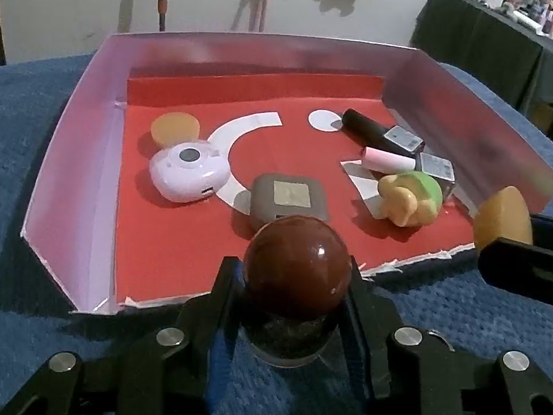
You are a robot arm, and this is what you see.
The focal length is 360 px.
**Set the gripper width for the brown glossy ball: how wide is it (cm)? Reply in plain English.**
Approximately 2.6 cm.

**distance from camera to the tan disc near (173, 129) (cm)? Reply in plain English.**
26.0 cm from the camera.

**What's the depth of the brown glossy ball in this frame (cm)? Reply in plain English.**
I'd estimate 7.8 cm.

